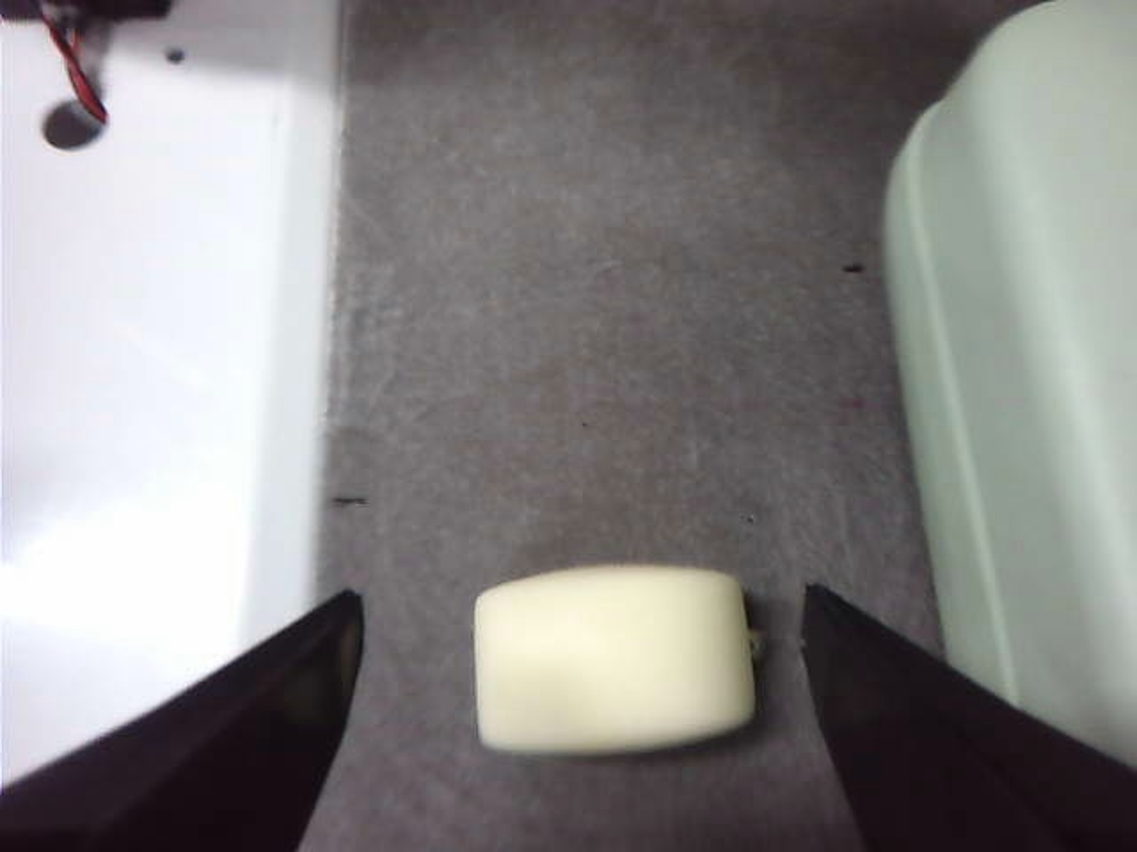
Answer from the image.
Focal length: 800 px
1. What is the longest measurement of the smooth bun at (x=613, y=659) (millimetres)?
around 61 mm
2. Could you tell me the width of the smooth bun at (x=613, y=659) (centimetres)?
around 3.7 cm
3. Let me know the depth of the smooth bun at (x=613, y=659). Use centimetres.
around 16.2 cm
